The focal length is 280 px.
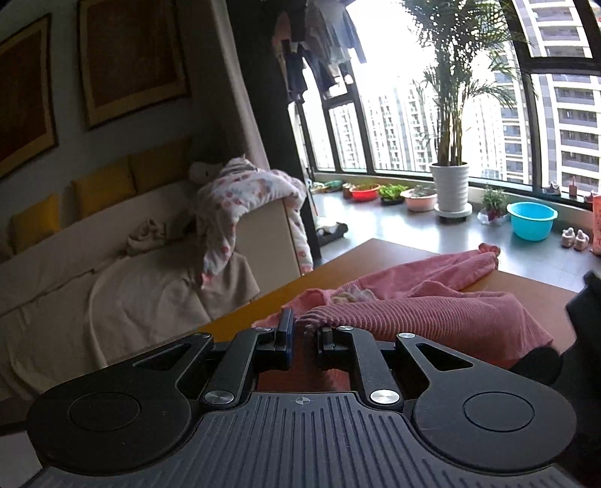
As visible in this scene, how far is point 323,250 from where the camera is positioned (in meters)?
1.922

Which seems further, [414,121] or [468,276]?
[414,121]

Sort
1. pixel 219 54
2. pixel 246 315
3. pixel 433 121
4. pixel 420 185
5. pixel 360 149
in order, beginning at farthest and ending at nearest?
pixel 360 149 → pixel 420 185 → pixel 433 121 → pixel 219 54 → pixel 246 315

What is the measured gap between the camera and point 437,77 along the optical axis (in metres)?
1.601

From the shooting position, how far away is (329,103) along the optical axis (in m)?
3.209

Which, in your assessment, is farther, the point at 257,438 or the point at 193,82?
the point at 193,82

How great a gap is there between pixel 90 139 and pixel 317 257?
1631 millimetres

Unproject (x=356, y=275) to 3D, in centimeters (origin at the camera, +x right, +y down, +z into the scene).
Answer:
(10.1, 4.8, 51.4)

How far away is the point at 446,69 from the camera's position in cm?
151.5

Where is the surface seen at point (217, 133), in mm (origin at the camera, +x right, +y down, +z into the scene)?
(-466, -644, 1422)

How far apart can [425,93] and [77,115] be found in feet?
8.341

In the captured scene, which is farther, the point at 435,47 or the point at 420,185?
the point at 420,185

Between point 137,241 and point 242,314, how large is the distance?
100.6cm

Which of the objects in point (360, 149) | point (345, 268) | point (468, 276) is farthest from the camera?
point (360, 149)

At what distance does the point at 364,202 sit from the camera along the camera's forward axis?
278.0 centimetres

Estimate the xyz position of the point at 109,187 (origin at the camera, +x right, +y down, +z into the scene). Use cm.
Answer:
(-108.8, -34.9, 129.8)

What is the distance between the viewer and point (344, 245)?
1957 mm

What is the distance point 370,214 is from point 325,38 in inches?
62.27

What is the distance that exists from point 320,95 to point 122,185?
8.945 ft

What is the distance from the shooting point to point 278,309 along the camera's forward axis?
18.50 inches

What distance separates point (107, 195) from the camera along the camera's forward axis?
129.3cm

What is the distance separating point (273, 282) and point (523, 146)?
1.957 metres

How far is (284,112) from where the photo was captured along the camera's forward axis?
142.8cm
